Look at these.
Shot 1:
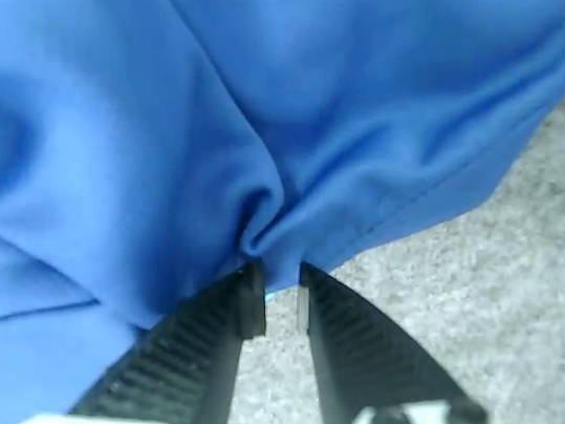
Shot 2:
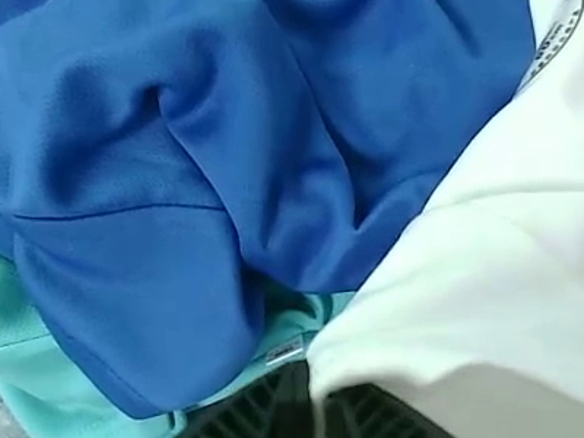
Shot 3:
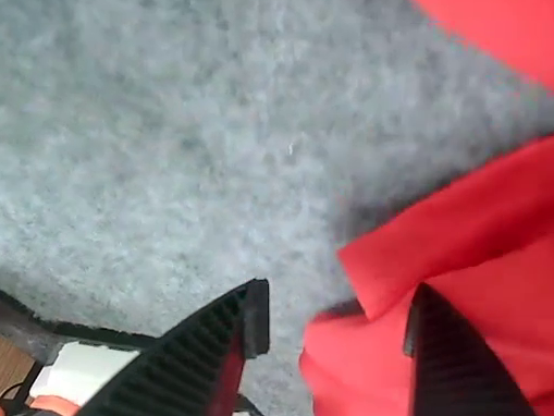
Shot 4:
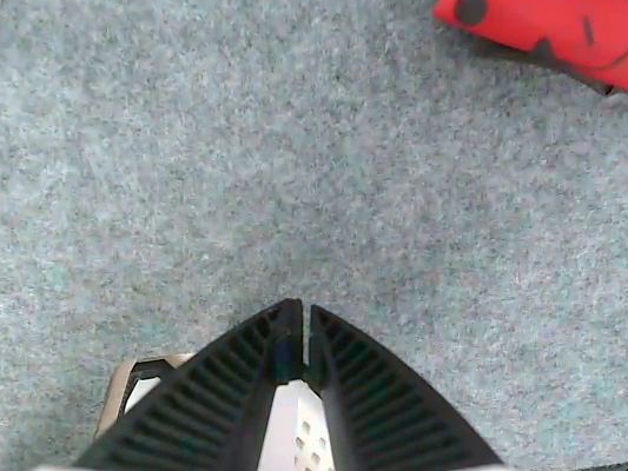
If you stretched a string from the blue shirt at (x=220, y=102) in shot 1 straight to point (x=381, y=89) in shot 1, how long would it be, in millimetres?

36 mm

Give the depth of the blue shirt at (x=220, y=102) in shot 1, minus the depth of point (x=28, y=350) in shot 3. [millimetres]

-142 mm

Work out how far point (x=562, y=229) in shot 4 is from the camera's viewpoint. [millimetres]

209 mm

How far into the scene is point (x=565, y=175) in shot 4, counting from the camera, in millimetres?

201 mm

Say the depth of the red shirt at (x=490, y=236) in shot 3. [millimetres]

118 mm

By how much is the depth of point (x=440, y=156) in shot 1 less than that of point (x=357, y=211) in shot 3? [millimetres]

27 mm

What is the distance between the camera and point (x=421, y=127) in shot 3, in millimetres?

111 mm

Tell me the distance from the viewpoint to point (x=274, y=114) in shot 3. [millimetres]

118 mm

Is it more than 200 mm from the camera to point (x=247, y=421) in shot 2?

no

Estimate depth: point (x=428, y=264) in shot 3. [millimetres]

127 mm

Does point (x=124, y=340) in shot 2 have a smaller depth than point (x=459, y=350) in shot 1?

no

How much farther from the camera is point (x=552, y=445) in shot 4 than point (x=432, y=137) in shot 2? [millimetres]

35 mm

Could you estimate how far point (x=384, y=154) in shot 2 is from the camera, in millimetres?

220 mm

